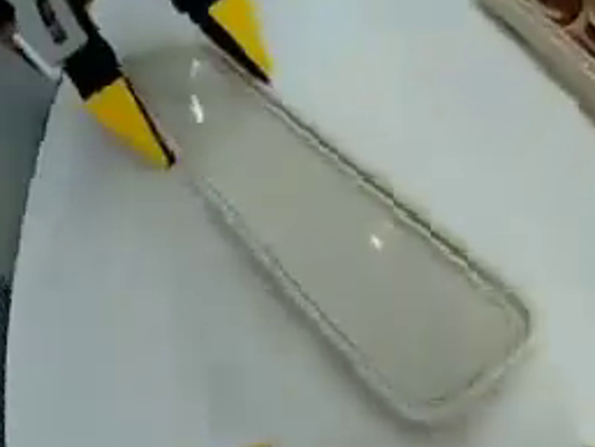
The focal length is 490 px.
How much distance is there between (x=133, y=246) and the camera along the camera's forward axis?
0.663ft

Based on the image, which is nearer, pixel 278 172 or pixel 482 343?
pixel 482 343

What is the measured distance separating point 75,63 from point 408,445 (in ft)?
0.638

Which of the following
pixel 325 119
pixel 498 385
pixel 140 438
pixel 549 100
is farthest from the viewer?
pixel 325 119

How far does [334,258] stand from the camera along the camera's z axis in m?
0.169

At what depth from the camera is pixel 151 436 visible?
0.497 ft

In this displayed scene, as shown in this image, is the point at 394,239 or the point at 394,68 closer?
the point at 394,239

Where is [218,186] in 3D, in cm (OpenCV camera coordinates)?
(-3.4, -1.6, 20.6)

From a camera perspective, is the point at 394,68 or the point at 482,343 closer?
the point at 482,343

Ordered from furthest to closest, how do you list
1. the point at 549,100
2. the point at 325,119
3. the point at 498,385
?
the point at 325,119, the point at 549,100, the point at 498,385

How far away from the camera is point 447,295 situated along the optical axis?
0.149 m

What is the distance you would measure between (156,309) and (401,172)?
0.352ft

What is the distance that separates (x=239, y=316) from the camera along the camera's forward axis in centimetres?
16.8

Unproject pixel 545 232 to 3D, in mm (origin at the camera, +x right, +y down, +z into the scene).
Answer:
(83, 3, 150)

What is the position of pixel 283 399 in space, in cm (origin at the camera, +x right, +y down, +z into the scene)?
(-0.6, 5.4, 14.6)

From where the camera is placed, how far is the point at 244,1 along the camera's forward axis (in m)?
0.213

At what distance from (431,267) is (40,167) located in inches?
9.17

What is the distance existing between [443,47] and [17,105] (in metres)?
0.284

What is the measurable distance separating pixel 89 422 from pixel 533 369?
0.512 ft

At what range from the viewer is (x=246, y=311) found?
16.8 cm

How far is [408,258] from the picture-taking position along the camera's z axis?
0.527 feet

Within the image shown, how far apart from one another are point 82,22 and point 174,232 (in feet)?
0.337

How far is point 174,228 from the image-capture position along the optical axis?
0.200 metres
